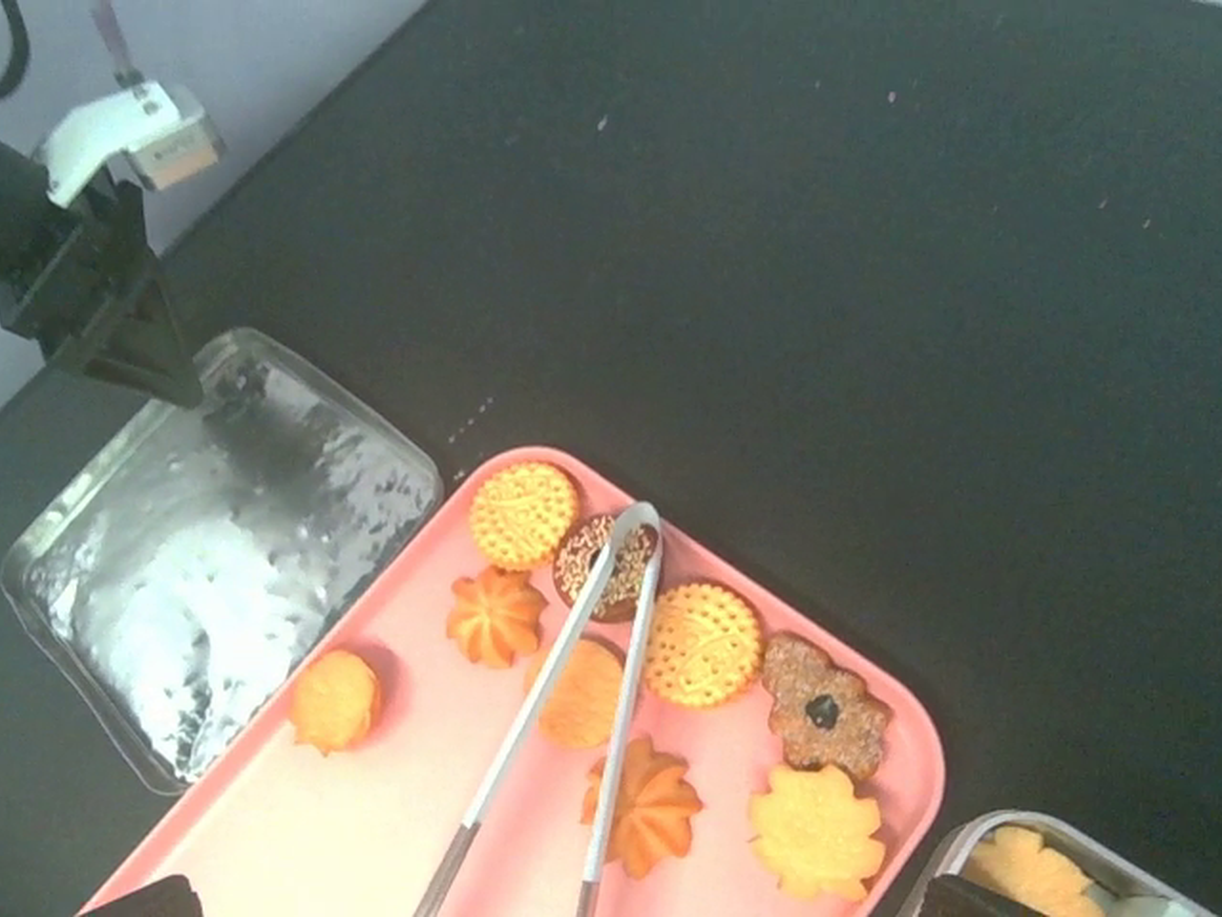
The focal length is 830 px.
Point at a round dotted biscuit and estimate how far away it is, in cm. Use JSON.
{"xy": [703, 650], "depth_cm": 30.9}
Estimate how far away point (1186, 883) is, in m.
0.252
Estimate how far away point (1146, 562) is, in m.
0.295
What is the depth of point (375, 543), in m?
0.381
